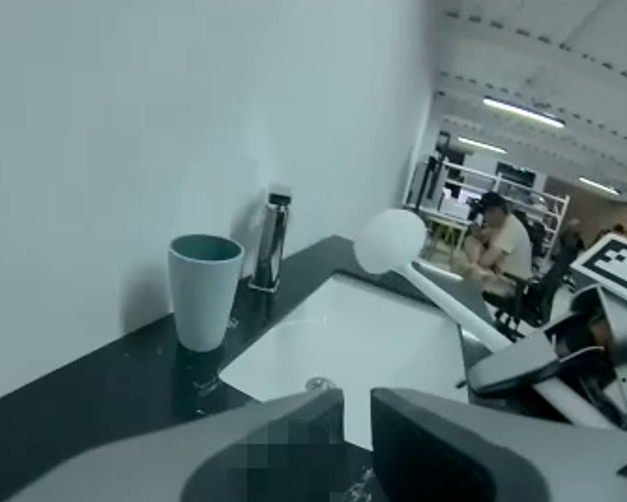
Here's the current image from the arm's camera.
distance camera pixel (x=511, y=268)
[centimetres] 226.4 centimetres
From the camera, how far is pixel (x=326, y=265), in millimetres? 841 millimetres
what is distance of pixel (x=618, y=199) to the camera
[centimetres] 360.1 centimetres
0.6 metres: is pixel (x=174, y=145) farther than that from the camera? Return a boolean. false
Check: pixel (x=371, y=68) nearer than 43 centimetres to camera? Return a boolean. false
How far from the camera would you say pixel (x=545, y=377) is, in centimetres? 16.4 centimetres
